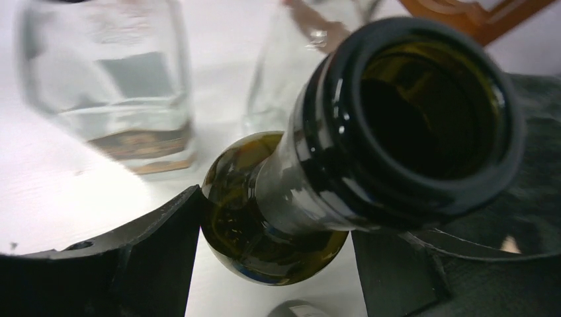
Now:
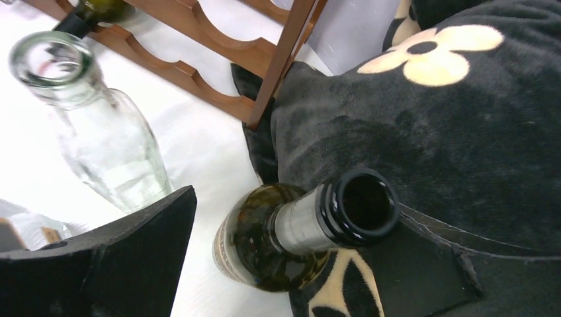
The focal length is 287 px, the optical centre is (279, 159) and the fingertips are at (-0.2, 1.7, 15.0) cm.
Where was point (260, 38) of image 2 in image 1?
[476, 2]
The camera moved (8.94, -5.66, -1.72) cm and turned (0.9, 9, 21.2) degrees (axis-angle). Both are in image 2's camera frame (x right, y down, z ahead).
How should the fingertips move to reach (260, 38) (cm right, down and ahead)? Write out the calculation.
Match in image 1: (476, 2)
Lens distortion: small
Corrected for the turn = (476, 2) rotated by (-0.9, -9, -21.2) degrees = (354, -29)
Shift in x = 354 − 260 = 94 px
Pixels from centre = 354 − 279 = 75 px
Depth = (focal length × move right − pixels from centre × move ahead) ÷ shift = (287 × 8.94 − 75 × (-1.72)) ÷ 94 = (2565.78 − (-129)) ÷ 94 = 2694.78 ÷ 94 = 28.7 cm
Right of the camera = (x − centre x) × depth ÷ focal length = (260 − 279) × 28.7 ÷ 287 = -1.9 cm
Down from the camera = (y − centre y) × depth ÷ focal length = (38 − 159) × 28.7 ÷ 287 = -12.1 cm
Offset = (right, down, depth) − fingertips = (-1.9, -12.1, 28.7) − (-0.2, 1.7, 15.0) = (-1.7, -13.8, 13.7) cm
Between the fingers? no
